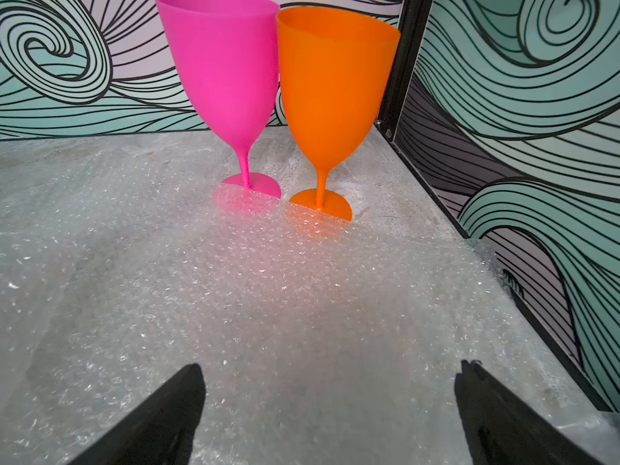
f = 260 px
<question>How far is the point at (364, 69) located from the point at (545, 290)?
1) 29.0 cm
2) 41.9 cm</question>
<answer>1) 29.0 cm</answer>
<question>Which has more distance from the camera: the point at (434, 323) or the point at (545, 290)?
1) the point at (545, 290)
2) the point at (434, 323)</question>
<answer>1) the point at (545, 290)</answer>
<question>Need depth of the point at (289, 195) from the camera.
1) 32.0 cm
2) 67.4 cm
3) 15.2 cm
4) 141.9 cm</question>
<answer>1) 32.0 cm</answer>
